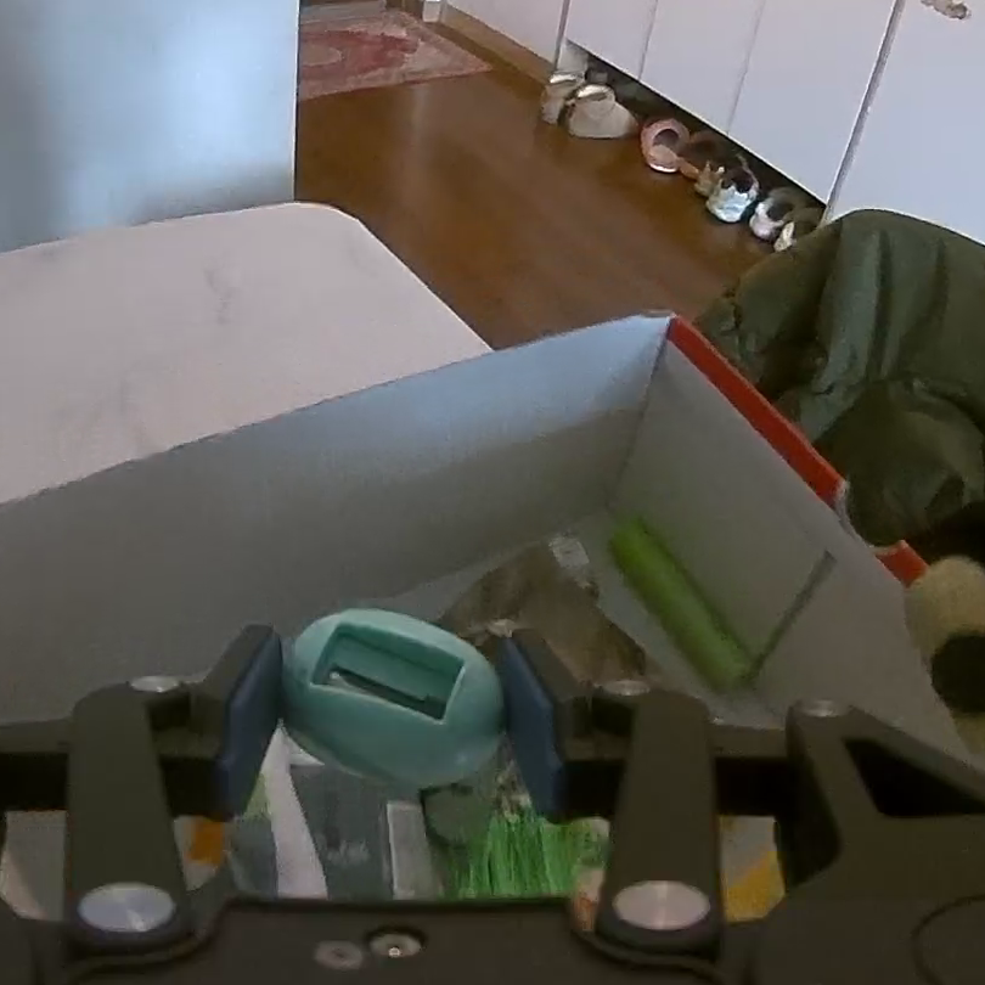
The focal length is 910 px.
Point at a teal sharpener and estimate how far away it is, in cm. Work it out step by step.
Location: (393, 701)
Edge pixels: (286, 663), (499, 734)
Size in pixels = √((499 − 286)² + (734 − 663)²) = 225 px
Real size ≈ 3.6 cm
Depth = focal length × real size / size in pixels = 910 × 3.6 / 225 = 14.6 cm
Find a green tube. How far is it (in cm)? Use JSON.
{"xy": [643, 558], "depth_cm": 35.9}
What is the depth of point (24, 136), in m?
1.11
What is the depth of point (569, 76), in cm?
236.9
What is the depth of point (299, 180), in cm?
204.8
